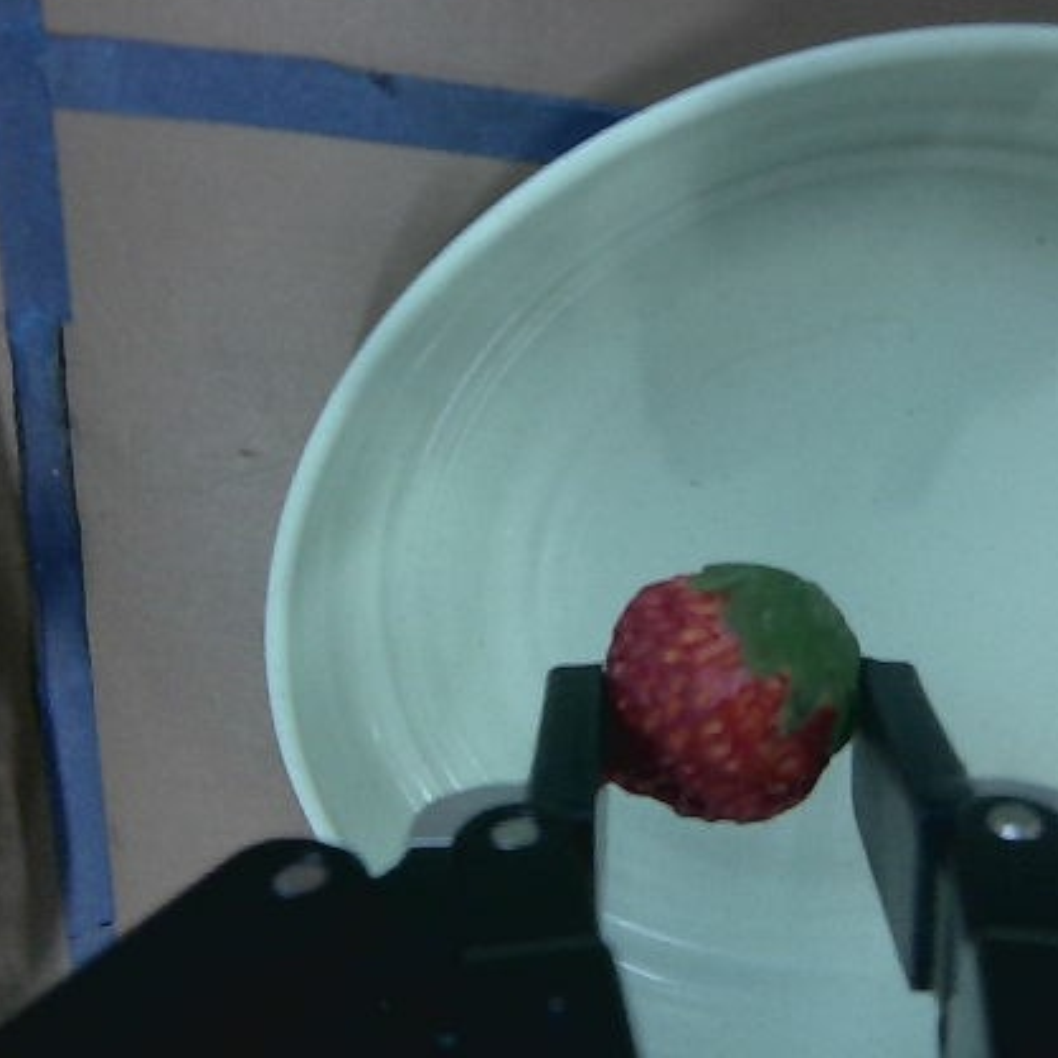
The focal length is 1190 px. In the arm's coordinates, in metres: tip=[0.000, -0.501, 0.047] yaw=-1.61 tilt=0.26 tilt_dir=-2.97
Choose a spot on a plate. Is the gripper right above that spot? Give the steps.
Plate: at (1026, 336)
Going straight down, the gripper lands at: (734, 732)
Gap right in the picture ≈ 0.048 m
Gap up in the picture ≈ 0.039 m
Picture right, in the arm's axes = (cos(yaw), sin(yaw)) = (cos(-1.61), sin(-1.61)) = (-0.039, -0.999)
Picture up, in the arm's axes = (-sin(yaw), cos(yaw)) = (0.999, -0.039)
Move = gap right × picture right + gap up × picture up = 0.048 × (-0.039, -0.999) + 0.039 × (0.999, -0.039) = (0.037, -0.049) m
Goal = tip + move = (0.000, -0.501) + (0.037, -0.049) = (0.037, -0.550) m
Length of the move = √(0.037² + (-0.049)²) = 0.061 m
Lined up (within 0.02 m)? 0.061 ≥ 0.02, so no
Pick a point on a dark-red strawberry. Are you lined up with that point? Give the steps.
Dark-red strawberry: at (734, 663)
Going straight down, the gripper lands at: (734, 732)
Gap right in the picture ≈ -0.002 m
Gap up in the picture ≈ 0.020 m
Picture right, in the arm's axes = (cos(yaw), sin(yaw)) = (cos(-1.61), sin(-1.61)) = (-0.039, -0.999)
Picture up, in the arm's axes = (-sin(yaw), cos(yaw)) = (0.999, -0.039)
Move = gap right × picture right + gap up × picture up = -0.002 × (-0.039, -0.999) + 0.020 × (0.999, -0.039) = (0.020, 0.001) m
Goal = tip + move = (0.000, -0.501) + (0.020, 0.001) = (0.020, -0.500) m
Length of the move = √(0.020² + 0.001²) = 0.02002 m
Lined up (within 0.02 m)? 0.02002 ≥ 0.02, so no
